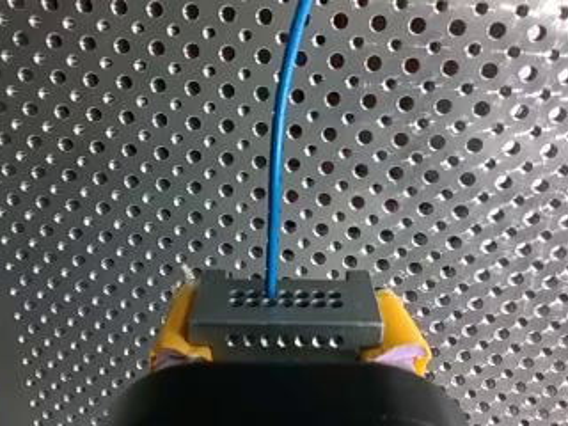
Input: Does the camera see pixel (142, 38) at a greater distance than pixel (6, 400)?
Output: No.
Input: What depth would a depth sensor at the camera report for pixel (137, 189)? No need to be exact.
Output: 13 inches.
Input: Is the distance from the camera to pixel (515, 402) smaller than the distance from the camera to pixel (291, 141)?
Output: No.
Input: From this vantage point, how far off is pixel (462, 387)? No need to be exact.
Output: 14 inches.
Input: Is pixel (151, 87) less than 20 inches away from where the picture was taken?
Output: Yes.
